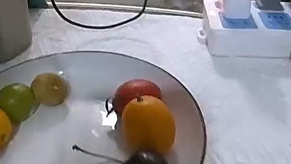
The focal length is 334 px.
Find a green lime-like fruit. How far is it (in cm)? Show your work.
Pixel: (18, 101)
Opposite edges: (4, 86), (30, 115)
Apparent span = √((30 − 4)² + (115 − 86)²) = 39 px
True span ≈ 2.9 cm
Depth = focal length × true span ÷ apparent span = 334 × 2.9 ÷ 39 = 24.8 cm
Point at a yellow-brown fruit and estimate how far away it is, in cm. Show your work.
Pixel: (50, 88)
Opposite edges: (33, 94), (68, 83)
Apparent span = √((68 − 33)² + (94 − 83)²) = 37 px
True span ≈ 2.8 cm
Depth = focal length × true span ÷ apparent span = 334 × 2.8 ÷ 37 = 25.3 cm
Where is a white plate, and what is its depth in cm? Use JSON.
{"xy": [187, 99], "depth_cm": 21.2}
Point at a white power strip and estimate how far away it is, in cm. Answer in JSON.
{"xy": [252, 34], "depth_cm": 27.4}
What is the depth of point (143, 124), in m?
0.195
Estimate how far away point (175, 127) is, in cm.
19.8
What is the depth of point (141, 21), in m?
0.354
